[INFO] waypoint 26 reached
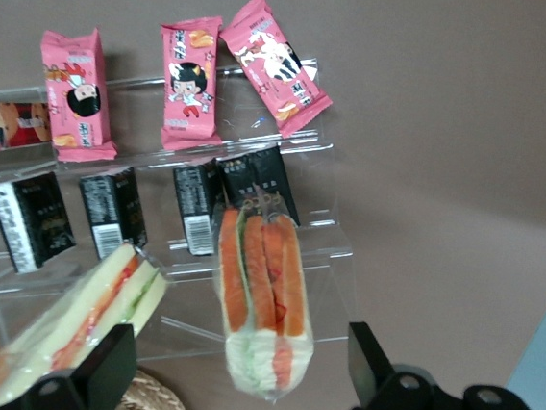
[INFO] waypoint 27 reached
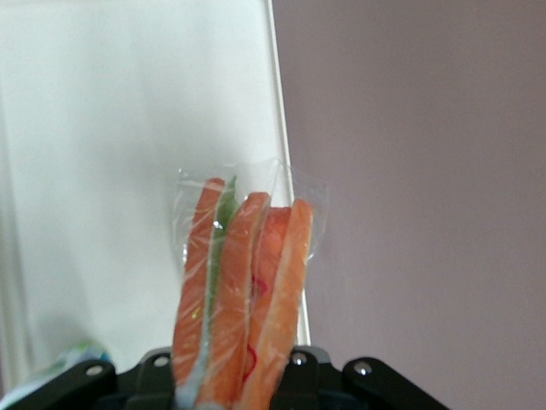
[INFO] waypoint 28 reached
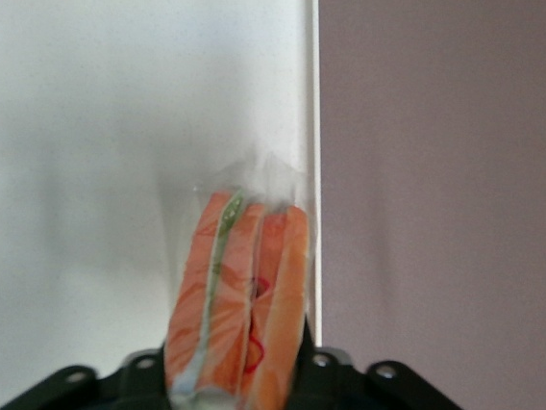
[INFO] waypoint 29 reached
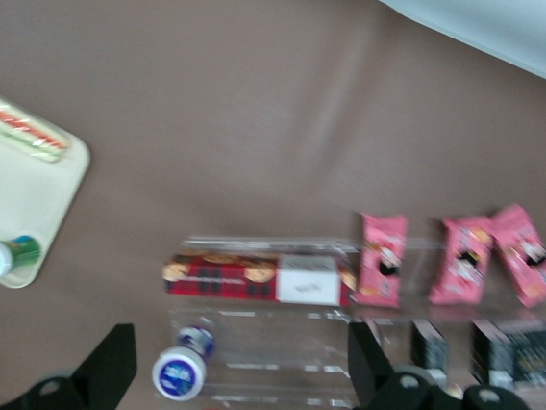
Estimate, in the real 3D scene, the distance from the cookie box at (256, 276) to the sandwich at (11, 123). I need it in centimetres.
45.4 cm.
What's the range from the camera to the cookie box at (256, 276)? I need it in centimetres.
46.3 cm.
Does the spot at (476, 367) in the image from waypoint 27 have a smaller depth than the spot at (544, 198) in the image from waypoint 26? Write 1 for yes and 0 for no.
1
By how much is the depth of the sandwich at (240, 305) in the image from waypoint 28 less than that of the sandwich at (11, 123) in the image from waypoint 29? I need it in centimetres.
43.7 cm.
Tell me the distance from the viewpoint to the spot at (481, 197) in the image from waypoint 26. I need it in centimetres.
43.4 cm.
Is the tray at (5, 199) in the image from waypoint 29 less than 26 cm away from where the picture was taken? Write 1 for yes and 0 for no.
0
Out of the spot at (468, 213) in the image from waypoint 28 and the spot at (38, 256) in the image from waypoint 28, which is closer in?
The spot at (38, 256) in the image from waypoint 28.
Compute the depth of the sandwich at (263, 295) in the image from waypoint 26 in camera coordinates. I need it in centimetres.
20.2 cm.
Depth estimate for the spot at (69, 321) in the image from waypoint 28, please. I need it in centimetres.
19.4 cm.
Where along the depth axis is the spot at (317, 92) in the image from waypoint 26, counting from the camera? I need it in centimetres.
34.4 cm.
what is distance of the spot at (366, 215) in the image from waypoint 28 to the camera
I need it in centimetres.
21.6 cm.
